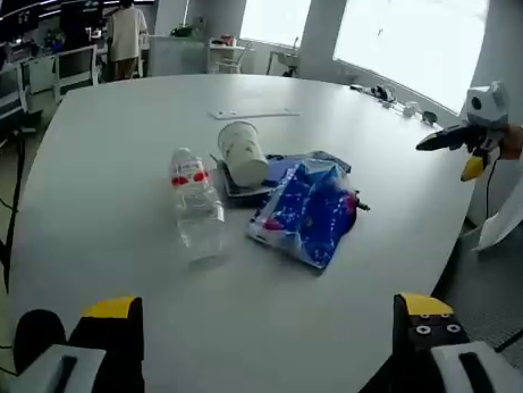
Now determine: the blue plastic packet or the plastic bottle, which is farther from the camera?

blue plastic packet

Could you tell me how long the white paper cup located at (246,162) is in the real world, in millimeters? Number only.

102

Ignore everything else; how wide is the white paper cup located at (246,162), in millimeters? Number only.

50

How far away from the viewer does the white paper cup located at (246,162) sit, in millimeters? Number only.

312

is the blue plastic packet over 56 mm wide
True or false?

true

